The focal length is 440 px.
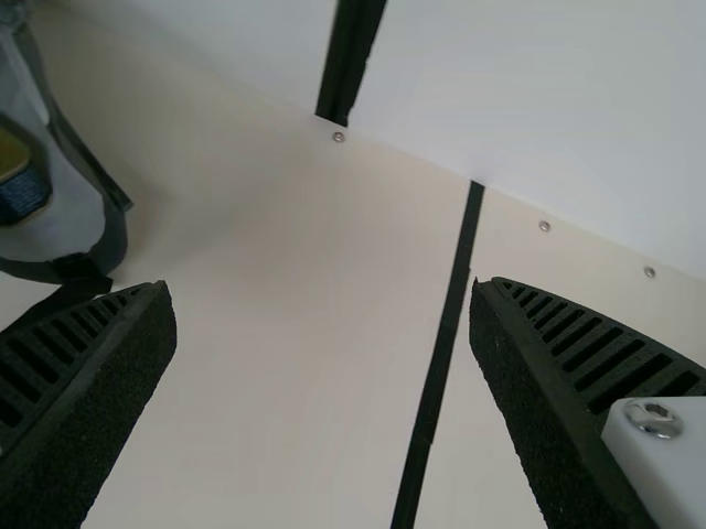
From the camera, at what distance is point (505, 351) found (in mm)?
92

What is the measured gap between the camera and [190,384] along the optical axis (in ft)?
1.10

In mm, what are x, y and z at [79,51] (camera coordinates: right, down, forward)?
(-287, -224, 450)

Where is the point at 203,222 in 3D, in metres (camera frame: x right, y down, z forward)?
(-0.138, -0.039, 0.398)

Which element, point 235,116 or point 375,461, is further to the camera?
point 235,116

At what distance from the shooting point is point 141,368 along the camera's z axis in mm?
95

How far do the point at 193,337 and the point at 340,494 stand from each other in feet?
0.55

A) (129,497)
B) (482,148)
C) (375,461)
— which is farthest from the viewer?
(482,148)

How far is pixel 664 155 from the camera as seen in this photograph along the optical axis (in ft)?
1.33

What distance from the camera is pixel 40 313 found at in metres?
0.33

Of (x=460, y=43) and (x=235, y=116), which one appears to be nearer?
(x=460, y=43)

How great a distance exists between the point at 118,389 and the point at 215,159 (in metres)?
0.38

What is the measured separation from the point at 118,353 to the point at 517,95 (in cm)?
40.9

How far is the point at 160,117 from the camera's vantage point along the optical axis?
0.44 meters

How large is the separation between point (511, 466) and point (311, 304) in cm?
22.1

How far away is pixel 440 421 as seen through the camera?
0.37 meters

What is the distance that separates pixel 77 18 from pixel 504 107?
0.46 metres

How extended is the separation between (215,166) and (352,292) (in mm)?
184

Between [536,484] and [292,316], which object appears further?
[292,316]

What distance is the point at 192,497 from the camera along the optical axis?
30.3 centimetres

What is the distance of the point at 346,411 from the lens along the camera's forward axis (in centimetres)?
35.5

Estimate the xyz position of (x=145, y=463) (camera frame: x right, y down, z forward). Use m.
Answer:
(-0.149, 0.142, 0.306)

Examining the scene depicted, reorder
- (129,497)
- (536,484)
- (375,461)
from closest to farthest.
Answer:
(536,484) < (129,497) < (375,461)
